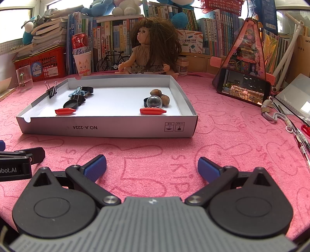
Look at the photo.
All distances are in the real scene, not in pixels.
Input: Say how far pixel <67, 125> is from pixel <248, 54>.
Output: approximately 47.5 cm
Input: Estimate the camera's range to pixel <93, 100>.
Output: approximately 29.3 cm
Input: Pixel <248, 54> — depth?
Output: approximately 32.4 cm
